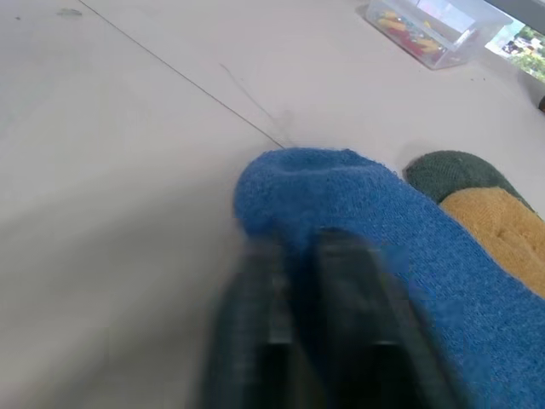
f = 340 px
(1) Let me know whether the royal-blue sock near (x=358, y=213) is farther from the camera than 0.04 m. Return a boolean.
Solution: true
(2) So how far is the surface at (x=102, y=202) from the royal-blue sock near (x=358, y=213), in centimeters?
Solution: 8.0 cm
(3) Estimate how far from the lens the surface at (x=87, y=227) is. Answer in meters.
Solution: 0.099 m
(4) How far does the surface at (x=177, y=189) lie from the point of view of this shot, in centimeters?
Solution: 11.7 cm
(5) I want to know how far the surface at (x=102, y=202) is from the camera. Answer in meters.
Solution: 0.106 m
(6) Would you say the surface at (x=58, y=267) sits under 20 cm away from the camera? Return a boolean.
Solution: true
